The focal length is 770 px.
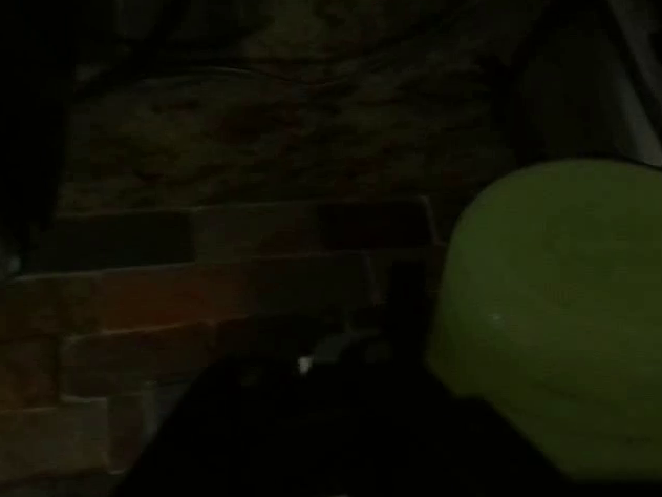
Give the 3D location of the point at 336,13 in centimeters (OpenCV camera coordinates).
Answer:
(0.4, -13.8, 45.2)

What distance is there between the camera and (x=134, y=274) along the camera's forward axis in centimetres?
59.3

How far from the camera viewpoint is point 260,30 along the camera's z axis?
0.46 meters

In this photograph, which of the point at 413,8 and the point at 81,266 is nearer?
the point at 413,8

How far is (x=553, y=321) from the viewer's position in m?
0.12

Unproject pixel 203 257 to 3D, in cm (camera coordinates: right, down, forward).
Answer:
(-9.6, 0.7, 60.8)

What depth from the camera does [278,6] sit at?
1.445 feet

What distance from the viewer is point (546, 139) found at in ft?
1.60

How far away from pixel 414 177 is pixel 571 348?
0.54 meters

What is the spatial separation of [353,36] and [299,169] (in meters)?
0.15

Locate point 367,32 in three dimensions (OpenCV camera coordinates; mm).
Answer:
(23, -133, 471)

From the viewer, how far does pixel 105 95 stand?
490 millimetres

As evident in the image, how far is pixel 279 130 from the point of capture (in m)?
0.55

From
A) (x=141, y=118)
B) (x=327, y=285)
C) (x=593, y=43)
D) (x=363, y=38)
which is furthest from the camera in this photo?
(x=327, y=285)

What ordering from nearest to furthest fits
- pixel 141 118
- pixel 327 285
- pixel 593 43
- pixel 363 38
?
pixel 593 43, pixel 363 38, pixel 141 118, pixel 327 285

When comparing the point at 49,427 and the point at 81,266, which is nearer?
the point at 49,427

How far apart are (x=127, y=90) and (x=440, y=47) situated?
0.20 meters

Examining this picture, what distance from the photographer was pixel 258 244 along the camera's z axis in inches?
24.41

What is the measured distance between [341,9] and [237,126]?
0.416 feet

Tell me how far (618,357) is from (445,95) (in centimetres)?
45.2

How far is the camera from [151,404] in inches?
21.69

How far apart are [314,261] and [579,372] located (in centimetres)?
51.1

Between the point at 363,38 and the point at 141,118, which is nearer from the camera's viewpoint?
the point at 363,38
